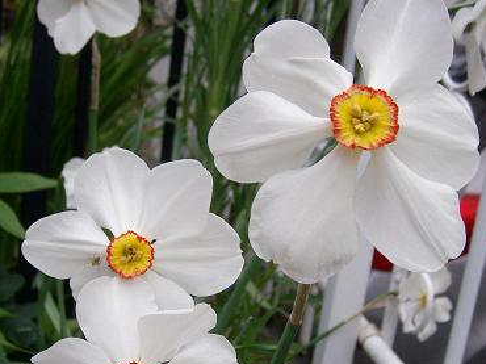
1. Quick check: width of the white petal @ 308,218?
roughly 30 mm
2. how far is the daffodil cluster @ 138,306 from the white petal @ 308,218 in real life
roughly 64 mm
